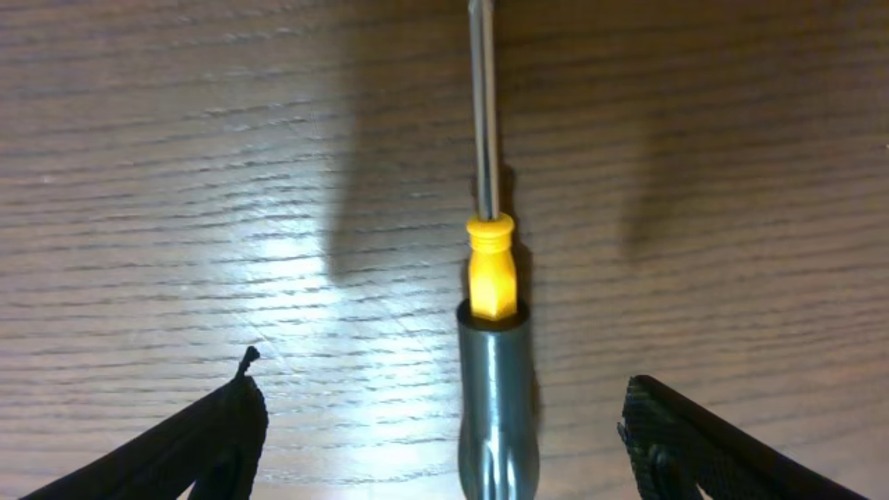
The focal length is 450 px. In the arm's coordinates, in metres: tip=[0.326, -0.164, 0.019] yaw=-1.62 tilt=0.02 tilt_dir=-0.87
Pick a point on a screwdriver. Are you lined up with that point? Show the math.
Screwdriver: pixel (497, 428)
Where the gripper would land: (439, 325)
Error right in the picture ≈ 0.015 m
Error up in the picture ≈ -0.020 m
Picture right, in the arm's axes = (cos(yaw), sin(yaw)) = (cos(-1.62), sin(-1.62)) = (-0.049, -0.999)
Picture up, in the arm's axes = (-sin(yaw), cos(yaw)) = (0.999, -0.049)
Move = error right × picture right + error up × picture up = 0.015 × (-0.049, -0.999) + (-0.020) × (0.999, -0.049) = (-0.021, -0.014) m
Goal = tip + move = (0.326, -0.164) + (-0.021, -0.014) = (0.305, -0.178) m
Length of the move = √((-0.021)² + (-0.014)²) = 0.025 m
Lined up (within 0.02 m)? 0.025 ≥ 0.02, so no
